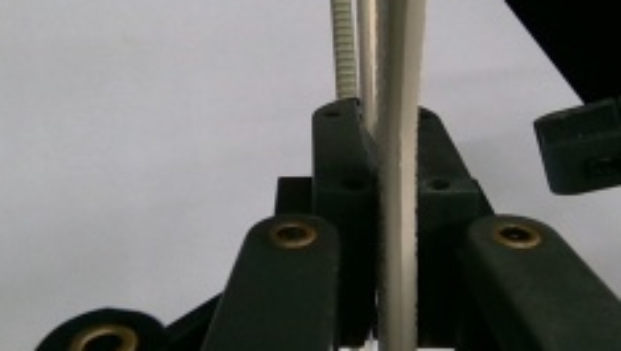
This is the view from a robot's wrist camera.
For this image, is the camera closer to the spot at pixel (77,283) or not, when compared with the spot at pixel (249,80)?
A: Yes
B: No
A

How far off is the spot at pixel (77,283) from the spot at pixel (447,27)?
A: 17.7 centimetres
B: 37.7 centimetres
B

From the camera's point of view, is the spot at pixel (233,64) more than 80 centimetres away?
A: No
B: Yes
A

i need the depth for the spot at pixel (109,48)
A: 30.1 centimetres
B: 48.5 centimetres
A

